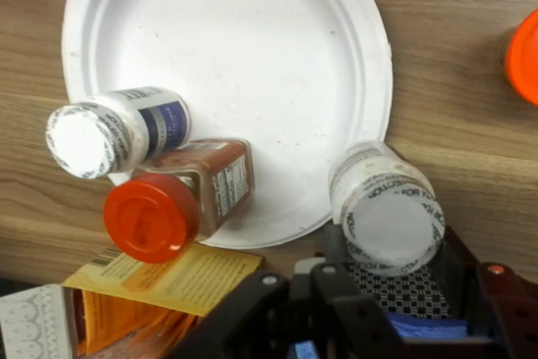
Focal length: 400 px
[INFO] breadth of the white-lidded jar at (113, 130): 0.045 metres.
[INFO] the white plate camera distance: 0.261 metres.
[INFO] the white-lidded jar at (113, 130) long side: 0.088 metres.
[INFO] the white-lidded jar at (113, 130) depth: 0.208 metres.
